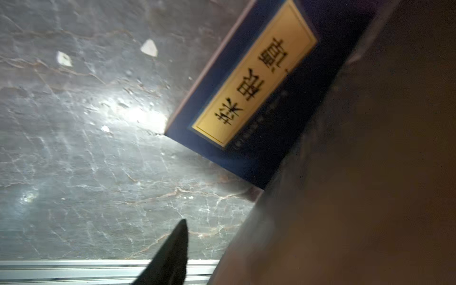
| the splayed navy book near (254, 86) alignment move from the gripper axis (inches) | 0.7 right and 2.8 up |
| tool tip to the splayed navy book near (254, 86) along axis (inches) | 1.8 |
